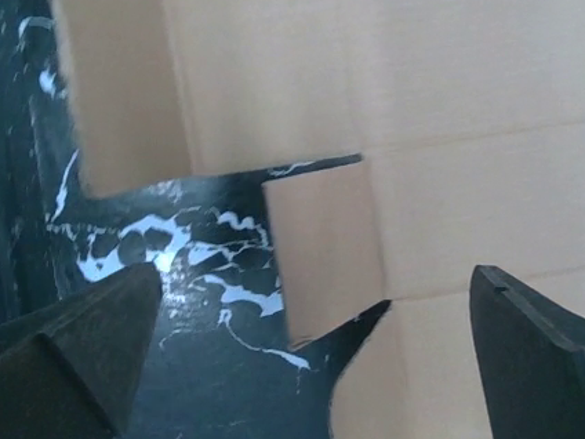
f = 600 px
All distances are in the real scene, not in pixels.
the point at [196, 325] → the point at [484, 359] length: 14.0 cm
distance the point at [436, 373] to the point at [17, 134]: 18.8 cm
front-most of the point at [196, 325], the point at [490, 323]: the point at [490, 323]
dist the point at [490, 323] to the point at [349, 327]: 12.2 cm
depth of the point at [349, 327]: 24.1 cm
sensor-to-point at [484, 359] distance: 12.6 cm
the point at [436, 373] z-depth: 24.4 cm
